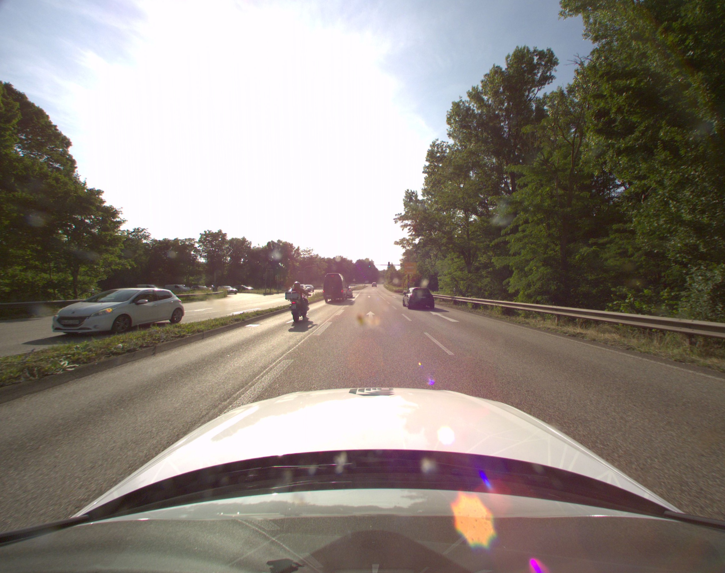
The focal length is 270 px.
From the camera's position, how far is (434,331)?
9.16 metres

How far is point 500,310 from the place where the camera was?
44.8ft

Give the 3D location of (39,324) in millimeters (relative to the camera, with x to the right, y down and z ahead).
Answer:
(-13520, 1631, 11188)

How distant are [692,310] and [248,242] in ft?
263

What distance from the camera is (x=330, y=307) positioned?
19587 mm

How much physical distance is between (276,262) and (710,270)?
78.8m

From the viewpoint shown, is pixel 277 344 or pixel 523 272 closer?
pixel 277 344

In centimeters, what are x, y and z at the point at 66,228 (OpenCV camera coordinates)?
(-2222, -414, 2003)

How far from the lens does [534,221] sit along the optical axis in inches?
581

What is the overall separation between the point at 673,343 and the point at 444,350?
16.5 feet

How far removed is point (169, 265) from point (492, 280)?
73.4 meters

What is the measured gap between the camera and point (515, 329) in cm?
924

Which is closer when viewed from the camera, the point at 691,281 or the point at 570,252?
the point at 691,281

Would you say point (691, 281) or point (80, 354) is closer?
point (80, 354)

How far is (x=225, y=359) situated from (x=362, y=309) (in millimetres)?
12351

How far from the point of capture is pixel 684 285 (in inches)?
281

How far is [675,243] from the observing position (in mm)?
6926

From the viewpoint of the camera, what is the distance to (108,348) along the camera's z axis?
234 inches

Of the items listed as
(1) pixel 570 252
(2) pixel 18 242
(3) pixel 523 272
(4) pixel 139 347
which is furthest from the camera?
(2) pixel 18 242

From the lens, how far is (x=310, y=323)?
38.0 feet

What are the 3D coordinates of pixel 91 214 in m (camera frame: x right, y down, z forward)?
(-20.94, -5.25, 20.59)

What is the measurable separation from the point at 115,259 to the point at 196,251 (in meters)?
52.0

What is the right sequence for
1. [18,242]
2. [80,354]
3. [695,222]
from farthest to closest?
[18,242] → [695,222] → [80,354]
